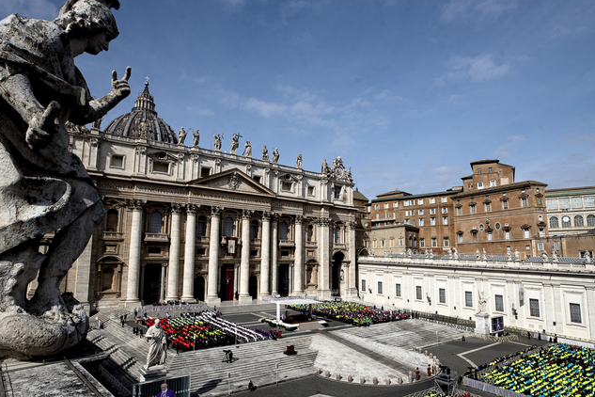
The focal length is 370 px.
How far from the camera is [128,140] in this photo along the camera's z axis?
4151cm

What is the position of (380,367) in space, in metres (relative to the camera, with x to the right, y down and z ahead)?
(5.24, 10.68, 23.09)

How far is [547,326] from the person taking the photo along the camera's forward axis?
30.6 meters

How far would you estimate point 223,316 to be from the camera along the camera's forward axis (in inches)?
1433

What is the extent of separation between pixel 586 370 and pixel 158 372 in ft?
76.9

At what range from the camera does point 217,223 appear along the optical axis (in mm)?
43890

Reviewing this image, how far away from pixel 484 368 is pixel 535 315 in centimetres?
1400

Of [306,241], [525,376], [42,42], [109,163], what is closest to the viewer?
[42,42]

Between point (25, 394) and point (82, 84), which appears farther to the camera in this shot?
point (82, 84)

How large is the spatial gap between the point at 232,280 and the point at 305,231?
40.9 feet

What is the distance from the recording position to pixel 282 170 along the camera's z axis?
169 ft

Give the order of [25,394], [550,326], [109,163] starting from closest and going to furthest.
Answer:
[25,394], [550,326], [109,163]

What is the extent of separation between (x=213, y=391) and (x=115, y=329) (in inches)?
596

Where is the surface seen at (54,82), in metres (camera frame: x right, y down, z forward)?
(-4.21, -2.01, 6.81)

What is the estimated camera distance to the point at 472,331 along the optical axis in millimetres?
32172

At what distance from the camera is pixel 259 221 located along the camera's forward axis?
48.3 metres

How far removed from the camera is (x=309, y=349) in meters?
26.0

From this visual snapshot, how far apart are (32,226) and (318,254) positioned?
156 feet

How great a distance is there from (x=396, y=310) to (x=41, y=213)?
4001 cm

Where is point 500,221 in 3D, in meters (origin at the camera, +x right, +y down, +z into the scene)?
(26.94, 3.11, 48.22)

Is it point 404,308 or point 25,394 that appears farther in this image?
point 404,308

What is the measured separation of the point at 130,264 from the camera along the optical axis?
128 ft

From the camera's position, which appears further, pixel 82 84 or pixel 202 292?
pixel 202 292
